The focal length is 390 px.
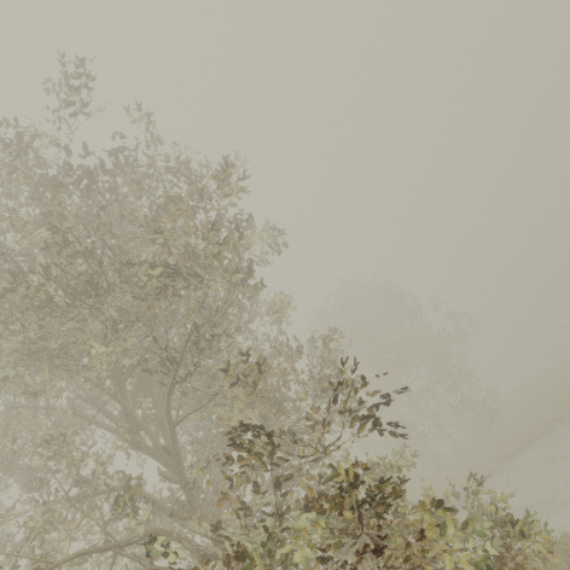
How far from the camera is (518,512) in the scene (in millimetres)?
17408

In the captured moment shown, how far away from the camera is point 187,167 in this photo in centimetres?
792

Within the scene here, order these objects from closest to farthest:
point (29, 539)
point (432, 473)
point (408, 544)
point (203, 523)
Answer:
point (408, 544)
point (29, 539)
point (203, 523)
point (432, 473)

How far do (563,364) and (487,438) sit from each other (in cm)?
1546

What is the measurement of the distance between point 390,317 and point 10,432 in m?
30.6

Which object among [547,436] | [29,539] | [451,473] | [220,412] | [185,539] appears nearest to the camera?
[29,539]

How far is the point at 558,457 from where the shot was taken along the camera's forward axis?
2071cm

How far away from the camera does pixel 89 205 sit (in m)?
7.47

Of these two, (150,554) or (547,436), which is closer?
(150,554)

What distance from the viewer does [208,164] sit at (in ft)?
28.1

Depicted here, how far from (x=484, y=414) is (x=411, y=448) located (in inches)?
242

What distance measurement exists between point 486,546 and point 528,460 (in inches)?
838

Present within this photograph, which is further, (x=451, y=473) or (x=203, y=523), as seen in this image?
(x=451, y=473)

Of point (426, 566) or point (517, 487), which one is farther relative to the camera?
point (517, 487)

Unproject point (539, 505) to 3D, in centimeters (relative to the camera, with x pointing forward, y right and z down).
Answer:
(1693, 1075, 948)

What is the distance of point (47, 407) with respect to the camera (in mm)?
7975

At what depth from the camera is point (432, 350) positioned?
108ft

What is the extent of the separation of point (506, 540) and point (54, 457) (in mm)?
8457

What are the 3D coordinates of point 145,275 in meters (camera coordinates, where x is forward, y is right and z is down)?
(5.84, -2.19, -0.13)

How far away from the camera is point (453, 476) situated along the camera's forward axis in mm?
28130

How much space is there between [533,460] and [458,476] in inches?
203

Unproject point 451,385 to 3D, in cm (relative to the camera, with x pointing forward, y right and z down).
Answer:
(2774, 1141, 715)
